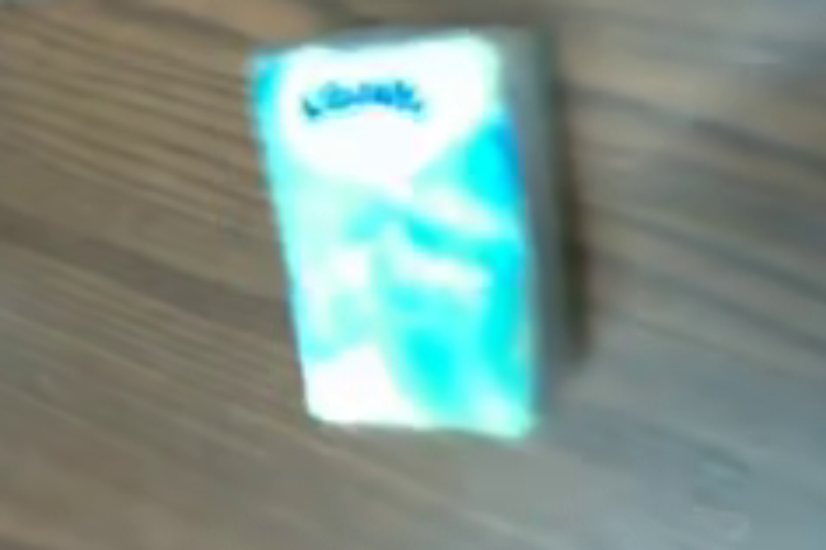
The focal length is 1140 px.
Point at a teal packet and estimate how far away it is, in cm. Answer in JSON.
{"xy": [400, 110], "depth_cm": 20.4}
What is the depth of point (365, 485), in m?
0.27
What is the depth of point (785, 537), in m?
0.22
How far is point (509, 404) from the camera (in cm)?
20.9
